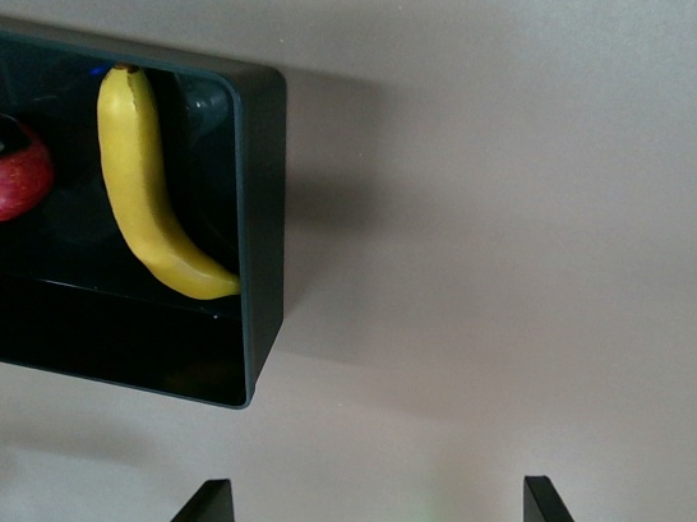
If I flick the apple at (27, 167) sideways toward whichever left-or-right border of the image is farthest, does it go left or right?
Options: right | left
right
In image pixel coordinates, with x growing rightward, does the banana at (151, 229) have a larger x value than the apple at (27, 167)?
Options: no | yes
yes
